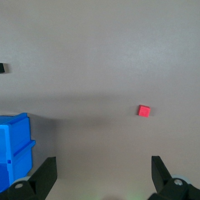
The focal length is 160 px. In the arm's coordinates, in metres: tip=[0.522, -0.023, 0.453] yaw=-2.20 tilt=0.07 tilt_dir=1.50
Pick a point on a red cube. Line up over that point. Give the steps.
Red cube: pixel (144, 110)
Where the gripper would land: (118, 97)
Gap right in the image ≈ 0.095 m
Gap up in the image ≈ -0.044 m
Image right, in the arm's axes = (cos(yaw), sin(yaw)) = (cos(-2.20), sin(-2.20)) = (-0.589, -0.808)
Image up, in the arm's axes = (-sin(yaw), cos(yaw)) = (0.808, -0.589)
Move = gap right × image right + gap up × image up = 0.095 × (-0.589, -0.808) + (-0.044) × (0.808, -0.589) = (-0.092, -0.051) m
Target = tip + move = (0.522, -0.023) + (-0.092, -0.051) = (0.430, -0.074) m
Length of the move = √((-0.092)² + (-0.051)²) = 0.105 m
Lined up before the move (within 0.02 m)? 0.105 ≥ 0.02, so no
